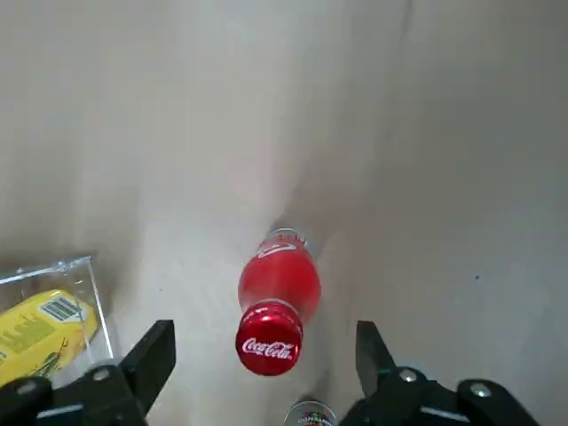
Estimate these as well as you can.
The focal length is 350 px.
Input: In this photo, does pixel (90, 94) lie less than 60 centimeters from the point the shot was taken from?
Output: yes
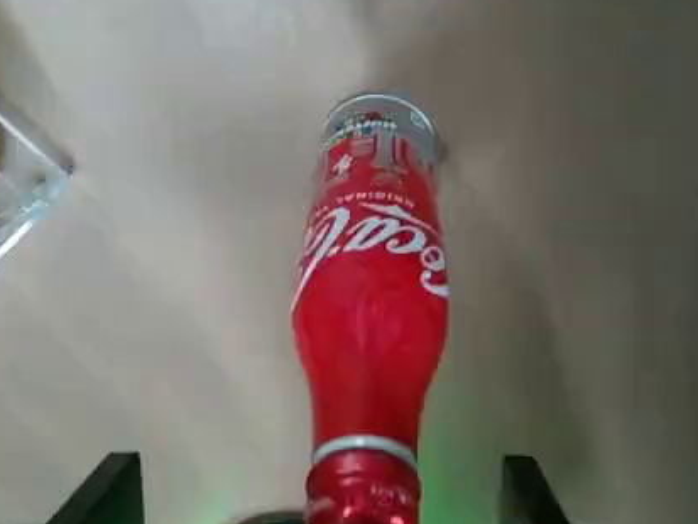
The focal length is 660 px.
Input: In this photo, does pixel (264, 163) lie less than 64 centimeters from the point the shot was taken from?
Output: yes
